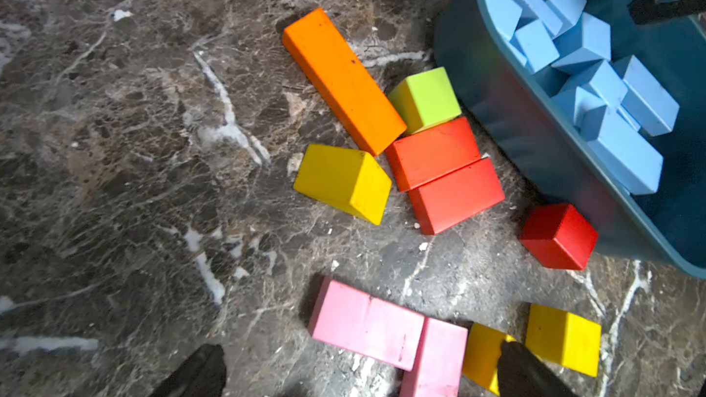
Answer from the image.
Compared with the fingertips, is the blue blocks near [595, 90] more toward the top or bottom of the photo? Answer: The blue blocks near [595, 90] is closer to the top edge than the fingertips.
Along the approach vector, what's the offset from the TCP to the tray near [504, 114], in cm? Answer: The tray near [504, 114] is 13.5 centimeters ahead.
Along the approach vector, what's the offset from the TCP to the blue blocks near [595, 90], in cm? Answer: The blue blocks near [595, 90] is 16.3 centimeters ahead.
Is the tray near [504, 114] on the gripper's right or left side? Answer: Pretty sure it's right.
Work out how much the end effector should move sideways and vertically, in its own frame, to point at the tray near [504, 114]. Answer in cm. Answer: The in-plane displacement from the gripper axis to the tray near [504, 114] amounts to 9.3 centimeters to the right and 2.5 centimeters up.
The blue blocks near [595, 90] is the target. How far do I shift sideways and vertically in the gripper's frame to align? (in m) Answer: Aligning the claw with the blue blocks near [595, 90] in gripper coordinates takes 0.167 meters to the right and 0.032 meters up.
